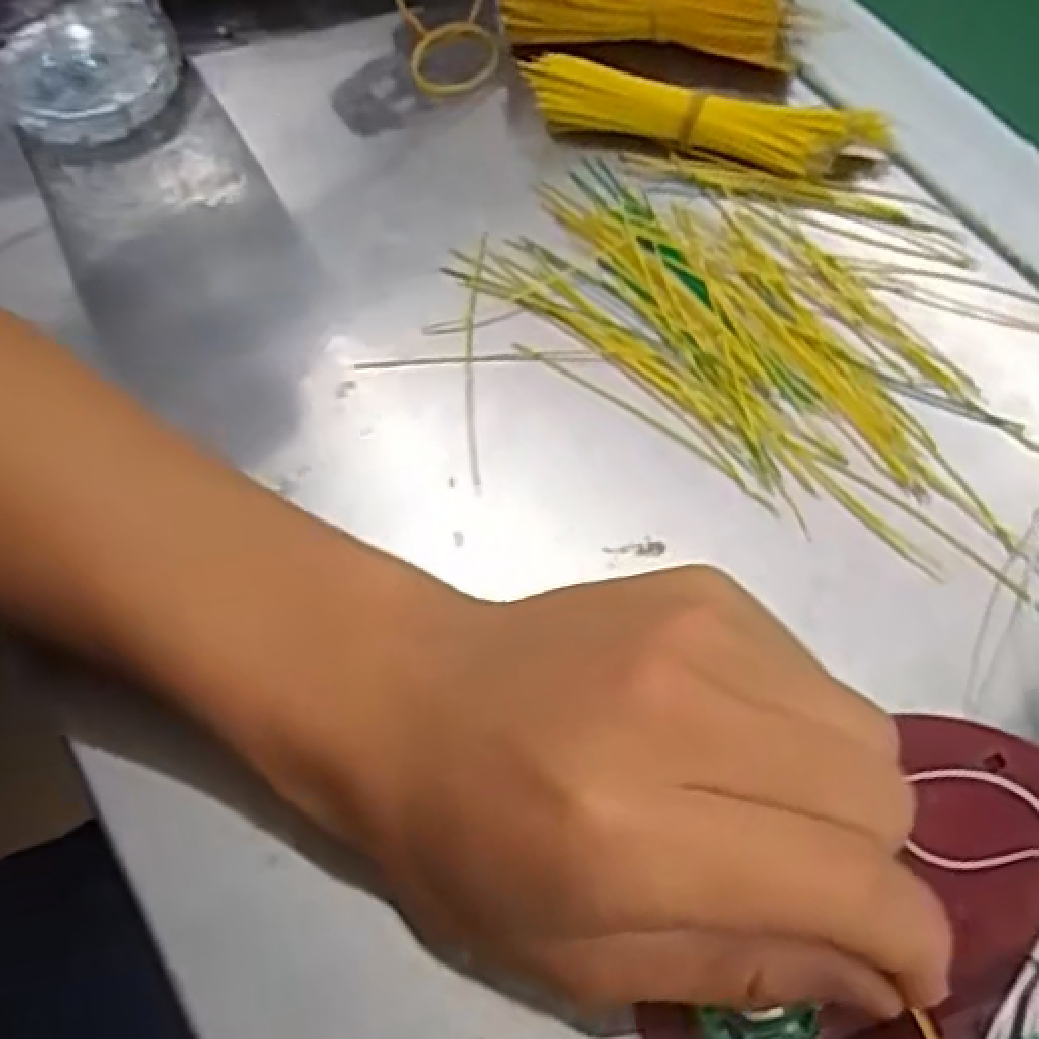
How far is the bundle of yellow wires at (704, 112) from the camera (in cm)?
37.5
